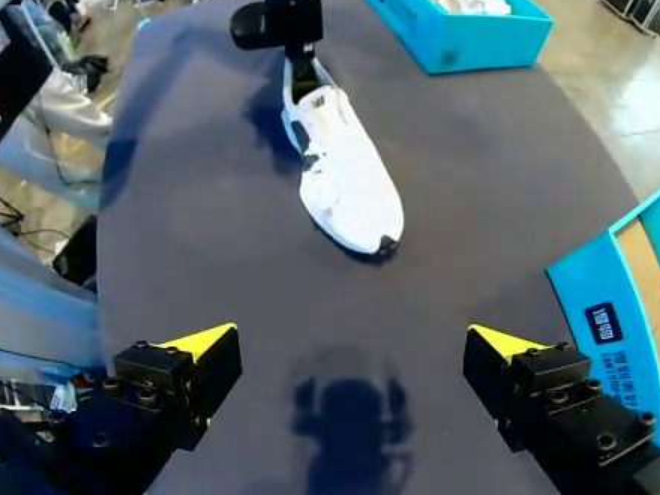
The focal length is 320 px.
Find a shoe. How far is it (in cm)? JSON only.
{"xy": [348, 192], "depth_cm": 36.0}
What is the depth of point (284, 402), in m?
0.315
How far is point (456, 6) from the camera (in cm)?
62.1
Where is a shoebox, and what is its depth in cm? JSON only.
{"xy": [447, 42], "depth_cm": 49.0}
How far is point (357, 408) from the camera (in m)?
0.316
